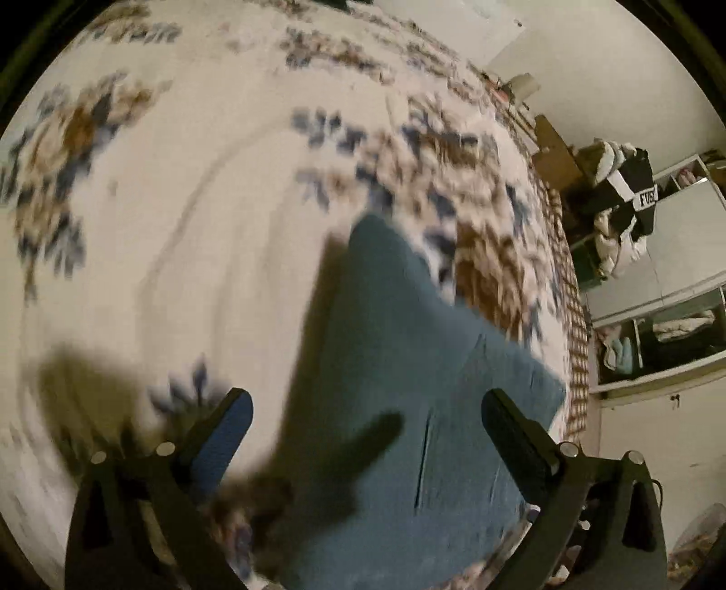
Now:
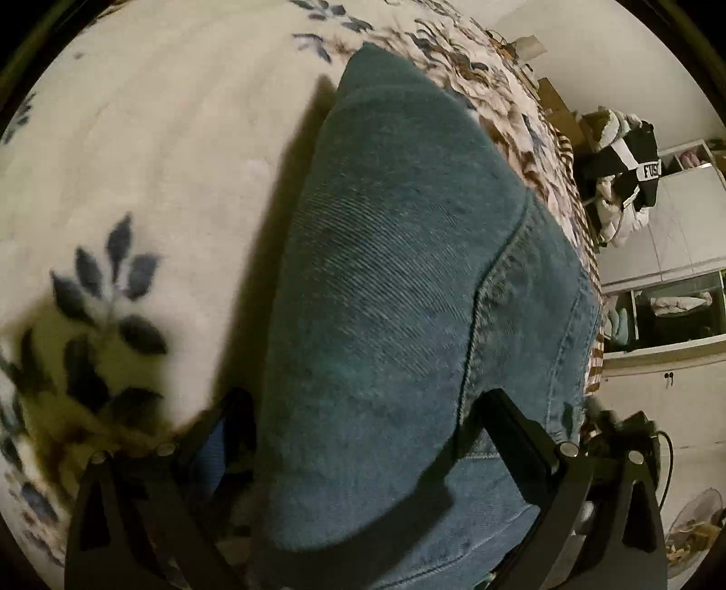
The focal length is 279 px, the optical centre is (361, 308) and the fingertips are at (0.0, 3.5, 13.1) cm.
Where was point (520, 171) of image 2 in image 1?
[497, 260]
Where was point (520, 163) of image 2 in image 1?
[497, 251]
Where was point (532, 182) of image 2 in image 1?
[508, 268]
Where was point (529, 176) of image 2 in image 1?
[505, 263]
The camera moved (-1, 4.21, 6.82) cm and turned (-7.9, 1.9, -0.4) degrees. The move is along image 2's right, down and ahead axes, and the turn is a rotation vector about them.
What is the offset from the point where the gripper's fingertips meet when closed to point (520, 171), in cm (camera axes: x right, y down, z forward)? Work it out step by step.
In image 1: (497, 260)
Lens distortion: too large to triangulate
Depth ≈ 21.7 cm
Right of the camera ≈ 15.7 cm
Down from the camera ≈ -13.6 cm
Offset = (right, down, depth) - fingertips = (15.7, -13.6, 21.7) - (0.0, 3.5, 13.1) = (15.7, -17.1, 8.6) cm
Between the fingers? no
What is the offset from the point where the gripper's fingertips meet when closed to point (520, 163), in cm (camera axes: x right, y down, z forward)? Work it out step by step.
In image 1: (497, 251)
Lens distortion: too large to triangulate
Depth ≈ 21.9 cm
Right of the camera ≈ 16.0 cm
Down from the camera ≈ -14.7 cm
Offset = (right, down, depth) - fingertips = (16.0, -14.7, 21.9) - (0.0, 3.5, 13.1) = (16.0, -18.2, 8.8) cm
Between the fingers? no
